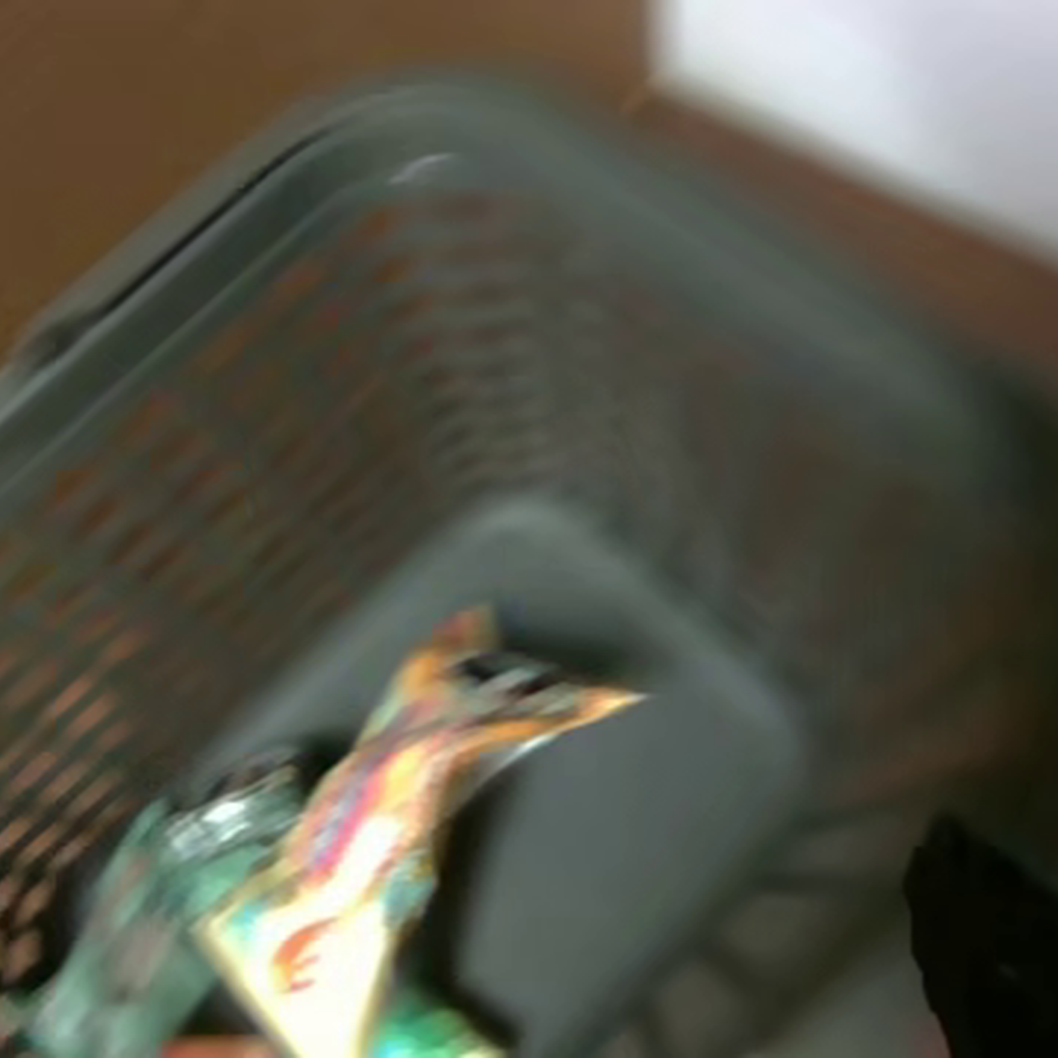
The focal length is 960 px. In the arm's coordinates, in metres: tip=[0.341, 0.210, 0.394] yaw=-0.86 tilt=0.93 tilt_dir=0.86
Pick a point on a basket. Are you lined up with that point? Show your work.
Basket: pixel (454, 371)
Spot straight below the gripper: (600, 966)
Offset right in the image ≈ -0.043 m
Offset up in the image ≈ 0.239 m
Image right, in the arm's axes = (cos(yaw), sin(yaw)) = (cos(-0.86), sin(-0.86)) = (0.652, -0.758)
Image up, in the arm's axes = (-sin(yaw), cos(yaw)) = (0.758, 0.652)
Move = offset right × image right + offset up × image up = -0.043 × (0.652, -0.758) + 0.239 × (0.758, 0.652) = (0.153, 0.188) m
New position = tip + move = (0.341, 0.210) + (0.153, 0.188) = (0.494, 0.398) m
Length of the move = √(0.153² + 0.188²) = 0.242 m
Lined up (within 0.02 m)? 0.242 ≥ 0.02, so no
